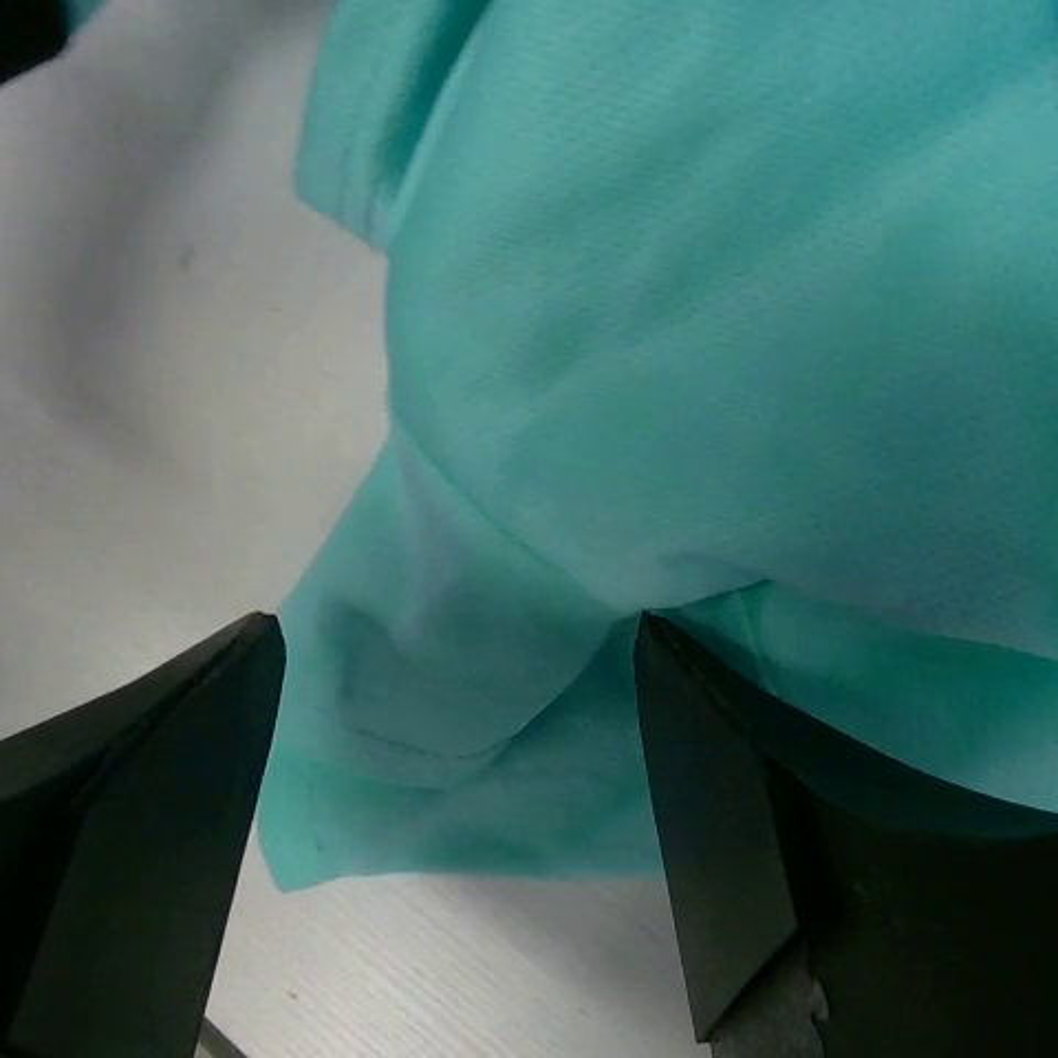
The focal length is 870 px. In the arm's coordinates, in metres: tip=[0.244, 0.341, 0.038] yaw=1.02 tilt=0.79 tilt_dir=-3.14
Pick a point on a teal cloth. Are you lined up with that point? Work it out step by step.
Teal cloth: pixel (794, 303)
Going straight down, the gripper lands at: (458, 638)
Gap right in the image ~ 0.052 m
Gap up in the image ~ 0.054 m
Image right, in the arm's axes = (cos(yaw), sin(yaw)) = (cos(1.02), sin(1.02)) = (0.523, 0.852)
Image up, in the arm's axes = (-sin(yaw), cos(yaw)) = (-0.852, 0.523)
Move = gap right * image right + gap up * image up = 0.052 * (0.523, 0.852) + 0.054 * (-0.852, 0.523) = (-0.019, 0.073) m
Target = tip + move = (0.244, 0.341) + (-0.019, 0.073) = (0.225, 0.414) m
Distance to move = sqrt((-0.019)**2 + 0.073**2) = 0.075 m
Lined up (within 0.02 m)? 0.075 >= 0.02, so no
